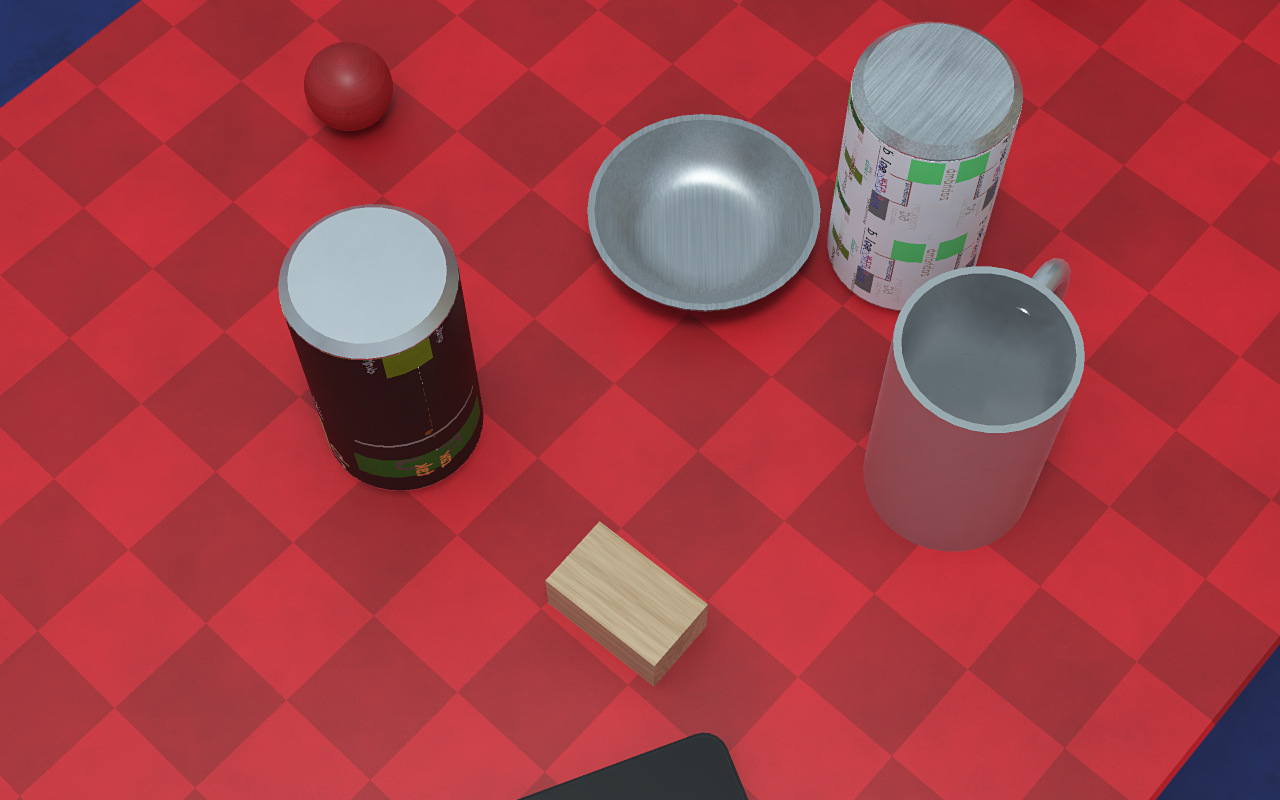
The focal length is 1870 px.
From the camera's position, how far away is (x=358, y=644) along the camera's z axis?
746 mm

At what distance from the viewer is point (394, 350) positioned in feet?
2.203

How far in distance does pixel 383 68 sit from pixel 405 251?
0.181 metres

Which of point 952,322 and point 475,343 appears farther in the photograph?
point 475,343

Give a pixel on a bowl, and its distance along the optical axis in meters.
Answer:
(703,212), 0.834 meters

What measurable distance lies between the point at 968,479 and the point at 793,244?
159mm

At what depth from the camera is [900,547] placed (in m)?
0.764

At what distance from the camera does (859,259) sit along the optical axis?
0.790 metres

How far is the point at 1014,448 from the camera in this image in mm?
680

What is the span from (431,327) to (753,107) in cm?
25.3

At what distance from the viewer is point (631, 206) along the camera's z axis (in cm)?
83.1

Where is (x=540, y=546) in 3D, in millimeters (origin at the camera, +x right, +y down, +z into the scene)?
(-41, 60, 765)

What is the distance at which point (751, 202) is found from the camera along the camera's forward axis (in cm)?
83.5

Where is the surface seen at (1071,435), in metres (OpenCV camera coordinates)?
(0.181, 0.015, 0.787)

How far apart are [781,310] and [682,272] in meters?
0.046

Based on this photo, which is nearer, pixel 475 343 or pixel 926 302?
pixel 926 302

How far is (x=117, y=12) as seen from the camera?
1780 millimetres

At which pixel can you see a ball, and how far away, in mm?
(348, 86), 828 mm
